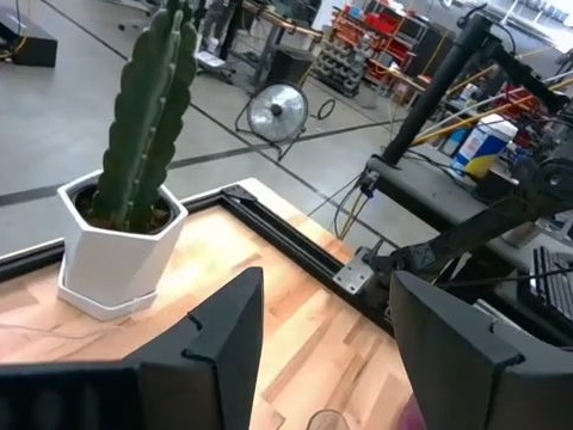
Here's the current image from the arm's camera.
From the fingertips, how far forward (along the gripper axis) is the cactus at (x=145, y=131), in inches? 11.8 inches.
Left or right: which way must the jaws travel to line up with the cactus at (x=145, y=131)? Left.
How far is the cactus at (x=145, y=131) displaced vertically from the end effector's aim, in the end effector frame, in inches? 0.2 inches up.
